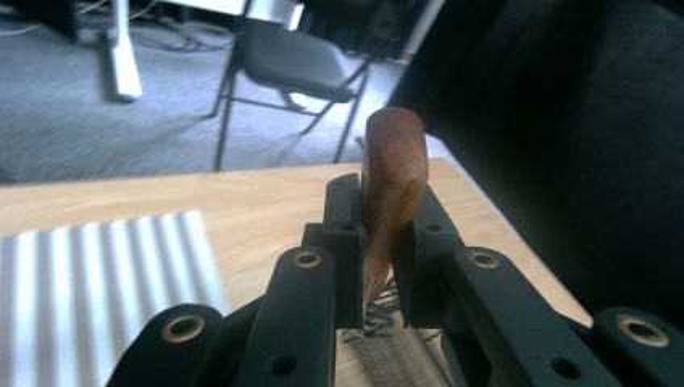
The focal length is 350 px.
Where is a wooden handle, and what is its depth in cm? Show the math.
Position in the image: (396, 150)
Edges: (363, 205), (417, 205)
Span in pixels = 417 - 363 = 54 px
Physical span ≈ 1.3 cm
Depth = focal length × physical span / span in pixels = 350 × 1.3 / 54 = 8.4 cm
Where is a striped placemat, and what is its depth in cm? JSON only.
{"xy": [94, 276], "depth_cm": 30.3}
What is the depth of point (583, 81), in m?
1.190
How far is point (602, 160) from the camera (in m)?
1.147
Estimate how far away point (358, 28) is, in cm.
110.8
